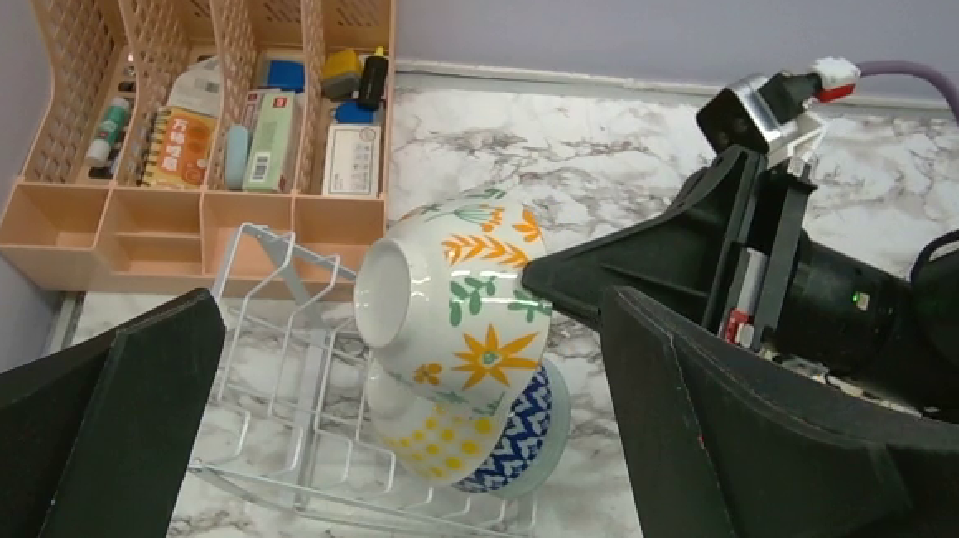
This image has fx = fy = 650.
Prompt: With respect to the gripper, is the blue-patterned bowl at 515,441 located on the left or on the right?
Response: right

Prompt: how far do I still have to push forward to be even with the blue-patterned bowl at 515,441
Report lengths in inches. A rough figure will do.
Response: approximately 3 in

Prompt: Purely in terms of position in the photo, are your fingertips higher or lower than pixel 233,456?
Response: higher

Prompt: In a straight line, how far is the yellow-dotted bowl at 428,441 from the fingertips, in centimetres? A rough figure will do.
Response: approximately 29 cm

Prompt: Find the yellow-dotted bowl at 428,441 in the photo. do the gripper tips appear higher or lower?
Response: higher

